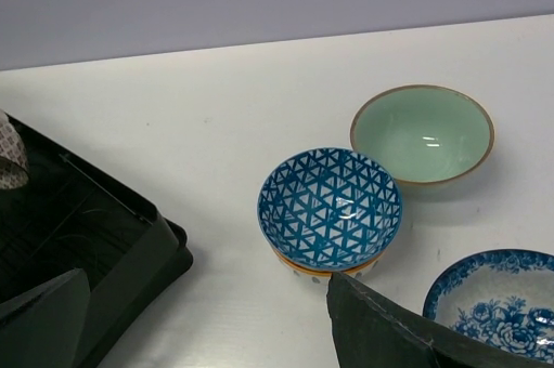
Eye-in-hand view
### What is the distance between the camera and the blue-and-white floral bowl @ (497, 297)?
12.4 in

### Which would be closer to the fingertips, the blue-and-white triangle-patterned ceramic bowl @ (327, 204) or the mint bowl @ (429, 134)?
the blue-and-white triangle-patterned ceramic bowl

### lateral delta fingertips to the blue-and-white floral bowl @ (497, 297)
8.3 in right

